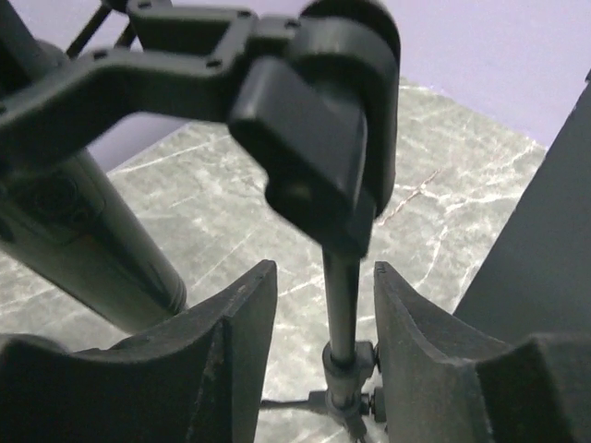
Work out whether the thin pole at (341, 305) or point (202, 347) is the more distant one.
The thin pole at (341, 305), I'd say.

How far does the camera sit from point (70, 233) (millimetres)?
I'd say 118 mm.

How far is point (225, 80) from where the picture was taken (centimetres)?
Depth: 5.7 cm.

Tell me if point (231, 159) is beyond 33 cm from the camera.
yes

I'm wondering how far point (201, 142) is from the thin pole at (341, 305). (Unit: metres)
I'd say 0.418 m.

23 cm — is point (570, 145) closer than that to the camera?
yes

